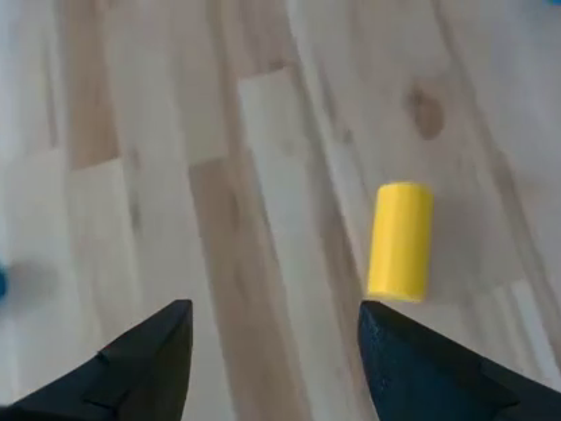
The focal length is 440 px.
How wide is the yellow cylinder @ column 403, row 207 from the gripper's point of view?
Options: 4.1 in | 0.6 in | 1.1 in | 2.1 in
1.1 in
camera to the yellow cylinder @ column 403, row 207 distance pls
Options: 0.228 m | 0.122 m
0.228 m
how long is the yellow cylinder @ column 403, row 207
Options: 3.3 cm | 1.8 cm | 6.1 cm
6.1 cm
